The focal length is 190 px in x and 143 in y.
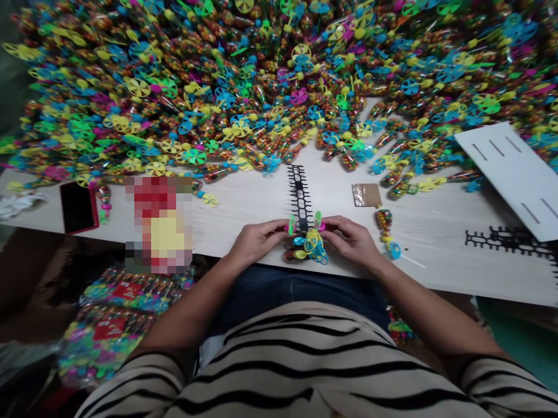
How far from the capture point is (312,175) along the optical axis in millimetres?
406

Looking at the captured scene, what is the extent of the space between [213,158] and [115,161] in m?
0.246

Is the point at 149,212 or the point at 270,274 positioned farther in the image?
the point at 149,212

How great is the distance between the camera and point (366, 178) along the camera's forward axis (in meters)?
0.412

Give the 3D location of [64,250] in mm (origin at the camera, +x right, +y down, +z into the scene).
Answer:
(-1086, 278, 915)

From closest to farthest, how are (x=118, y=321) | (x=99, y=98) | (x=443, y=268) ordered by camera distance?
1. (x=443, y=268)
2. (x=99, y=98)
3. (x=118, y=321)

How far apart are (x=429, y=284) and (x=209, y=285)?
15.85 inches

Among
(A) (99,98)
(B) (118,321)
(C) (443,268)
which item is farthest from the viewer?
(B) (118,321)

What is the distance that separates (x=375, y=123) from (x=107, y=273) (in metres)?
1.060

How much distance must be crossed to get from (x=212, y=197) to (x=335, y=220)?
0.269 m

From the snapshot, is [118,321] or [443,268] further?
[118,321]

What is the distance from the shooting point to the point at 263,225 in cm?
29.0

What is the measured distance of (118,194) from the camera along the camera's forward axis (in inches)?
18.58

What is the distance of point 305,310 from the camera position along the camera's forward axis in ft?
1.002

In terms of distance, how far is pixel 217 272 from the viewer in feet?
0.914

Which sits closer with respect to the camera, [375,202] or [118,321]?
[375,202]

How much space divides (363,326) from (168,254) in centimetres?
38.3

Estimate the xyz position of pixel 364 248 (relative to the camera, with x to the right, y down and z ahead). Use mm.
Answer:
(132, 81, 289)

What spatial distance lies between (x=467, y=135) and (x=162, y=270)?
736mm

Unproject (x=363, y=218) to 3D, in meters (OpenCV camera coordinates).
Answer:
(0.173, 0.026, 0.384)

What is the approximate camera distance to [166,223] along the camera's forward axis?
1.696 ft

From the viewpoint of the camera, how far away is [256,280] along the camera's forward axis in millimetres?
408

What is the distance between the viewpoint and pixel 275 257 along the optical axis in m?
0.378
